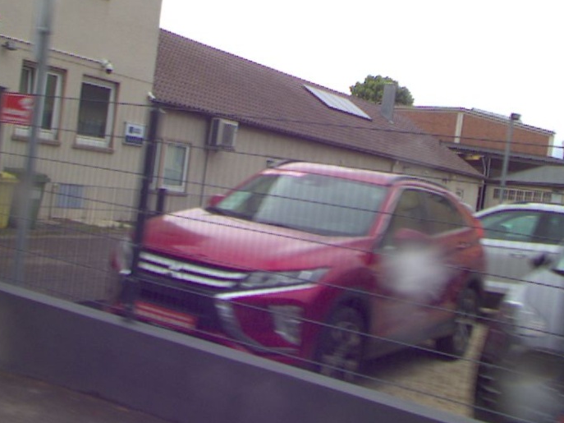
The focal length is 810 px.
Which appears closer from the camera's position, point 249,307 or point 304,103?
point 249,307

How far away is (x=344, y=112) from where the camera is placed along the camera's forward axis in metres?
36.2

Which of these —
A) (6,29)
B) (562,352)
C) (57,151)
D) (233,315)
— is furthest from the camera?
(57,151)

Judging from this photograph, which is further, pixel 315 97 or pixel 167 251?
pixel 315 97

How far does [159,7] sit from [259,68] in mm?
15372

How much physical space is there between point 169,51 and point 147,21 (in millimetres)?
8726

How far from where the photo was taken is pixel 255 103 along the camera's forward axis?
1063 inches

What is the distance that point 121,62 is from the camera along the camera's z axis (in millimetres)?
17140

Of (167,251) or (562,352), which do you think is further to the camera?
(167,251)

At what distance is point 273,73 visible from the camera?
112 ft

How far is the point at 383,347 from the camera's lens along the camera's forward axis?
637 cm

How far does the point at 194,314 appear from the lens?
207 inches

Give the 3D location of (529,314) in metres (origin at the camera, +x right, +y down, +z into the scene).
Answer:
(1.36, 0.54, 4.49)

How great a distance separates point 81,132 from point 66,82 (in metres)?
2.90

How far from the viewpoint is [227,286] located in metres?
5.17

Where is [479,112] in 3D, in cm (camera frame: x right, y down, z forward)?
(1580, -772, 6530)

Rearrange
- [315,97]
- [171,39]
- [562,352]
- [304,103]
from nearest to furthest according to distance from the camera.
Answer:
[562,352], [171,39], [304,103], [315,97]

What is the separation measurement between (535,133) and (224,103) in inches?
1740

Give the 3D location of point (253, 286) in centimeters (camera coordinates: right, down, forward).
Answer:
(-19, 45, 506)

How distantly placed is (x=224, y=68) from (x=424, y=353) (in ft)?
73.0

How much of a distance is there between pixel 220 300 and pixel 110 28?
42.1 ft

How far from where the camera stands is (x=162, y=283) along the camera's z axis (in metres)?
5.28

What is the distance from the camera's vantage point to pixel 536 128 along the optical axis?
6278 centimetres
